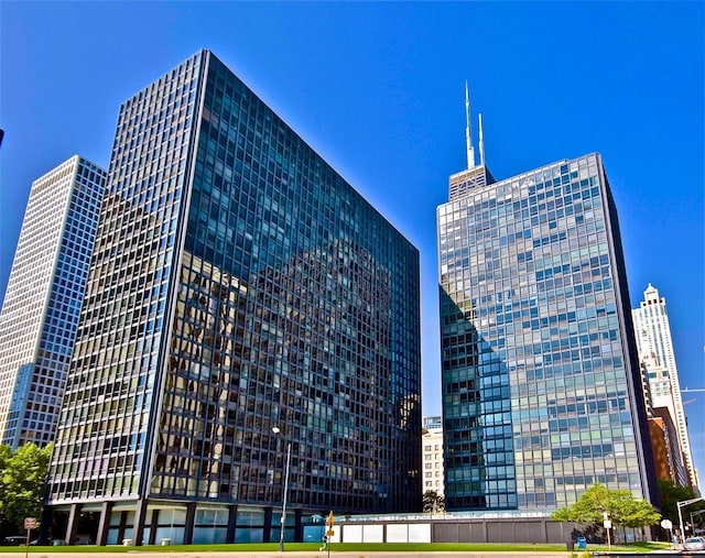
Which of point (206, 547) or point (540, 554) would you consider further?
point (206, 547)

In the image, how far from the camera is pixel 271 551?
52.4 metres

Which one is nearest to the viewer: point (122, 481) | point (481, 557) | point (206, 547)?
point (481, 557)

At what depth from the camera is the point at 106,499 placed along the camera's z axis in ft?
262

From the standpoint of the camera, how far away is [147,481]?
256 ft

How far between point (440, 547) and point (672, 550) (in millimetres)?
29471

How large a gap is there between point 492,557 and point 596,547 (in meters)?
38.2

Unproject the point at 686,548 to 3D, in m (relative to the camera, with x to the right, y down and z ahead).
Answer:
(40.38, 32.59, 72.38)

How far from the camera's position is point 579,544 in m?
61.2

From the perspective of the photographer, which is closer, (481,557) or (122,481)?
(481,557)

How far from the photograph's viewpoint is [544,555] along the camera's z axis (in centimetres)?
4703

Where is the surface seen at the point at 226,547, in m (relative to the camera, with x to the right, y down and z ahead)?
(-12.48, 26.60, 59.31)

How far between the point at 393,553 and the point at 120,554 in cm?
2232

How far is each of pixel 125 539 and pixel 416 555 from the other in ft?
164

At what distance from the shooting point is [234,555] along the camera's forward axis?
46312 mm

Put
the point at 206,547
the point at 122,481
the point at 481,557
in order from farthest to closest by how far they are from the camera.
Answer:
the point at 122,481, the point at 206,547, the point at 481,557

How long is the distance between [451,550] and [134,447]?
147 ft

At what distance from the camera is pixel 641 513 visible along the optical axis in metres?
79.2

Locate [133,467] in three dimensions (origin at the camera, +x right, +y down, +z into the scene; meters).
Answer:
(-28.78, 24.79, 78.88)

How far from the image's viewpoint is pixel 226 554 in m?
47.6

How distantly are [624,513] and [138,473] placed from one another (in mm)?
64444

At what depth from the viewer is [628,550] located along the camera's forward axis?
70.1m
